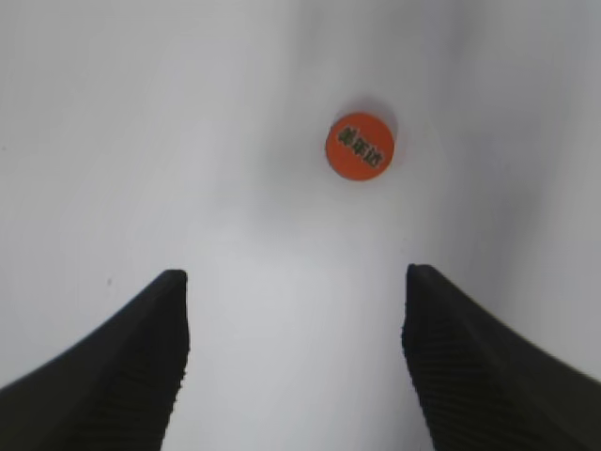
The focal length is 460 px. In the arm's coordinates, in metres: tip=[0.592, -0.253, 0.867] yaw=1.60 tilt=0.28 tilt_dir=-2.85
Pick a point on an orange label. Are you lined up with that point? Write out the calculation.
Orange label: at (360, 145)
Going straight down, the gripper lands at: (309, 234)
Offset right in the picture: about 0.020 m
Offset up in the picture: about 0.040 m
Picture right, in the arm's axes = (cos(yaw), sin(yaw)) = (cos(1.60), sin(1.60)) = (-0.029, 1.000)
Picture up, in the arm's axes = (-sin(yaw), cos(yaw)) = (-1.000, -0.029)
Move = offset right * picture right + offset up * picture up = 0.020 * (-0.029, 1.000) + 0.040 * (-1.000, -0.029) = (-0.041, 0.019) m
New position = tip + move = (0.592, -0.253) + (-0.041, 0.019) = (0.551, -0.234) m
Distance to move = sqrt((-0.041)^2 + 0.019^2) = 0.045 m
Lined up (within 0.02 m)? 0.045 >= 0.02, so no
